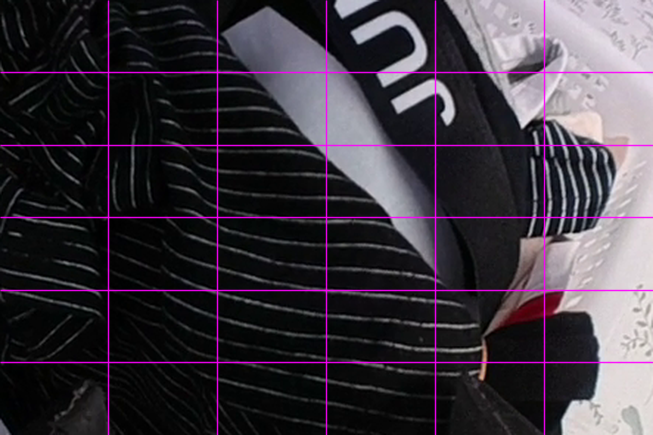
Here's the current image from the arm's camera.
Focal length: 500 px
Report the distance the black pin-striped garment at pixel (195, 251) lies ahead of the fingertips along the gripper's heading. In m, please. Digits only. 0.025
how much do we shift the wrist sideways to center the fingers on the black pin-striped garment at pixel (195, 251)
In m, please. 0.019 to the left
